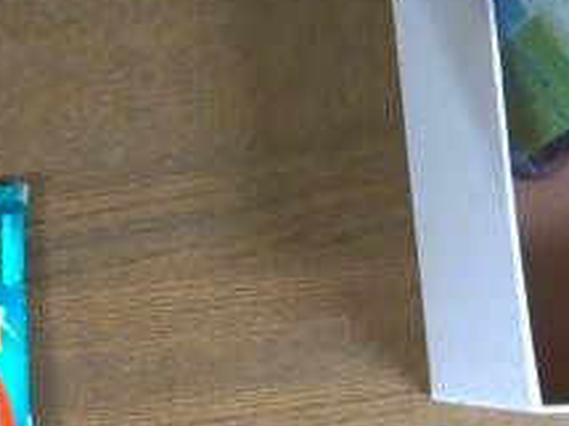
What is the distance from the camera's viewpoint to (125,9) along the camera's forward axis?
34.5 centimetres

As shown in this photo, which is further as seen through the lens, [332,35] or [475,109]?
[332,35]

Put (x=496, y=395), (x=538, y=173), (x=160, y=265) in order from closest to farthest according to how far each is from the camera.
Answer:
1. (x=496, y=395)
2. (x=160, y=265)
3. (x=538, y=173)

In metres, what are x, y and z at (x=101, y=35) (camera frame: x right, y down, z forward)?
(-0.073, -0.070, 0.342)

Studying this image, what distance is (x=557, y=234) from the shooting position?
0.355m

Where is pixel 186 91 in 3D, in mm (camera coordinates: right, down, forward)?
(-39, -48, 343)

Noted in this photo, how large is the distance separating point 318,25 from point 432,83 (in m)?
0.062

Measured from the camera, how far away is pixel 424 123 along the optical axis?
329 millimetres

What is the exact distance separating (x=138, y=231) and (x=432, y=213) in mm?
111

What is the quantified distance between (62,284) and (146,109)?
76 mm

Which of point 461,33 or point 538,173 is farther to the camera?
point 538,173

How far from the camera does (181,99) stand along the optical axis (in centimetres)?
34.2

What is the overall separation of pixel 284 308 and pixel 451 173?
0.269 feet

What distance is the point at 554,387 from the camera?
34.3 cm

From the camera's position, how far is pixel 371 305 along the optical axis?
1.111ft

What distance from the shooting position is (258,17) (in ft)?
1.159

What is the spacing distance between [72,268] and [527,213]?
18.2 centimetres

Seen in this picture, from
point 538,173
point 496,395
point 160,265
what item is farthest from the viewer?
point 538,173

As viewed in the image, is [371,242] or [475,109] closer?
[475,109]

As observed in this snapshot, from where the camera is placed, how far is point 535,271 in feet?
1.150

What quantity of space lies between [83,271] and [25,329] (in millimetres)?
32

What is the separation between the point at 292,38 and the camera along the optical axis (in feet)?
1.160

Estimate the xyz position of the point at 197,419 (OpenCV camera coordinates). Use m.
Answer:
(-0.033, 0.078, 0.320)
